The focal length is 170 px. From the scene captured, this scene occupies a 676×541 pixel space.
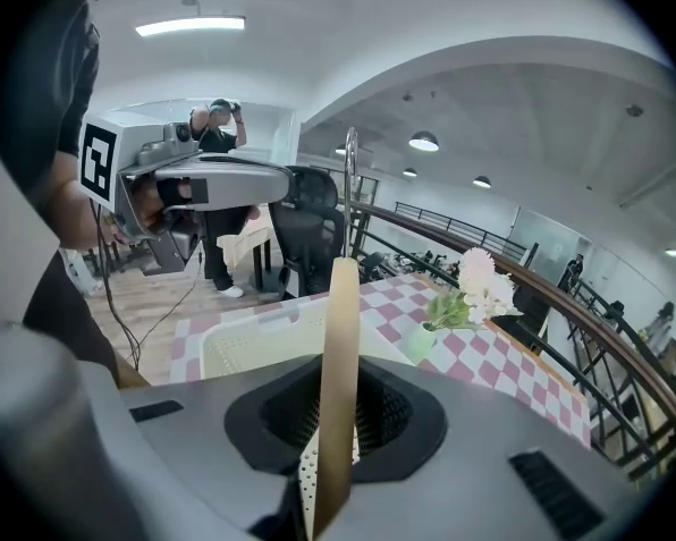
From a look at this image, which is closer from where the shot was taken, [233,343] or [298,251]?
[233,343]

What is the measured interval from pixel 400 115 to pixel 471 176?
2801 mm

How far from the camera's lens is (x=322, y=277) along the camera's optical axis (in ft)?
3.002

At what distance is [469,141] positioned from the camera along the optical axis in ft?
9.152

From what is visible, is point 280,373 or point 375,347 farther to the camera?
point 375,347

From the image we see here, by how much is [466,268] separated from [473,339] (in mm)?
425

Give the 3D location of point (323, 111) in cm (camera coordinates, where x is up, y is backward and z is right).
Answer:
(220.8, -185.8, -19.1)

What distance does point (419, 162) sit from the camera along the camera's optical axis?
185.57 inches

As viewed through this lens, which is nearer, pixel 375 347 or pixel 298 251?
pixel 375 347

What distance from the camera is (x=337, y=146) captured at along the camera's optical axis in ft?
14.394

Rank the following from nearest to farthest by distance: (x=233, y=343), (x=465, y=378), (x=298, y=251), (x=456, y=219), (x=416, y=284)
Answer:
(x=233, y=343)
(x=465, y=378)
(x=416, y=284)
(x=298, y=251)
(x=456, y=219)

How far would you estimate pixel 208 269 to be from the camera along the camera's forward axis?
148.9 centimetres

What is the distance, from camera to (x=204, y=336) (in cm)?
19.8

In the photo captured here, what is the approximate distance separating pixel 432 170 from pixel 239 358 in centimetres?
633.6

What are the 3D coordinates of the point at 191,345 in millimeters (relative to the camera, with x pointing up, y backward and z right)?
(-176, -307, -342)

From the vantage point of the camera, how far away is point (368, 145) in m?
4.373

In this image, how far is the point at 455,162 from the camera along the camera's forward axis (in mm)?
3915

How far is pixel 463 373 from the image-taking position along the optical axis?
0.354 m

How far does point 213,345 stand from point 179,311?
1.613 metres

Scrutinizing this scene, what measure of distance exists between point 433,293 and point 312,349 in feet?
1.988

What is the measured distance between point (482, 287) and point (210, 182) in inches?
13.45

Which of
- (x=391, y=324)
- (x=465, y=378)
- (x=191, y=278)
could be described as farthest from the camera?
(x=191, y=278)

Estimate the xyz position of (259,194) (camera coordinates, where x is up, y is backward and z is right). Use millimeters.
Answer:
(61, -123, -63)
